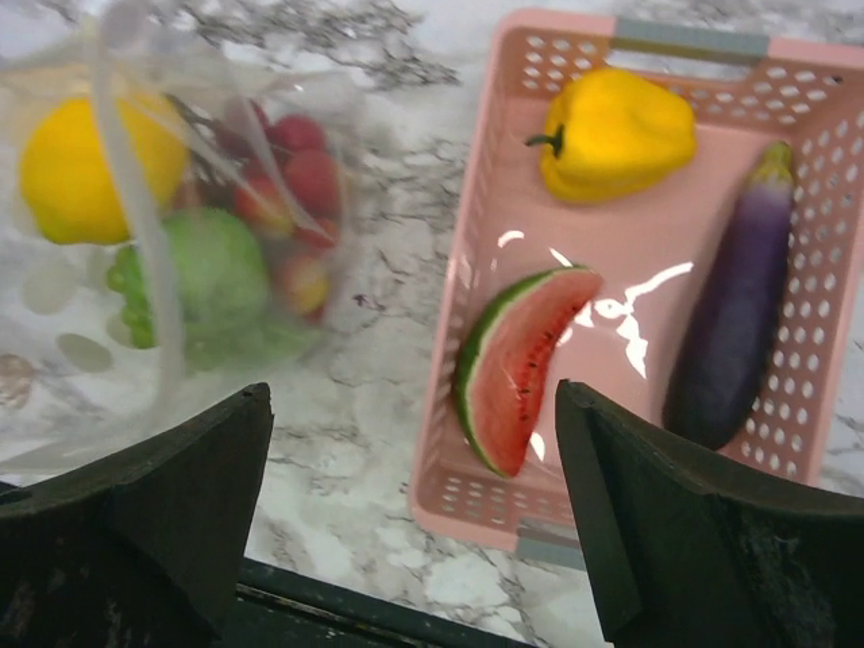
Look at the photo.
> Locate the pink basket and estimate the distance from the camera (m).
(635, 38), 0.283m
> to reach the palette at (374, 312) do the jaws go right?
I don't see a palette.
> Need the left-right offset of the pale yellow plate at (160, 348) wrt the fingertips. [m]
This image doesn't seem to have a pale yellow plate in it.
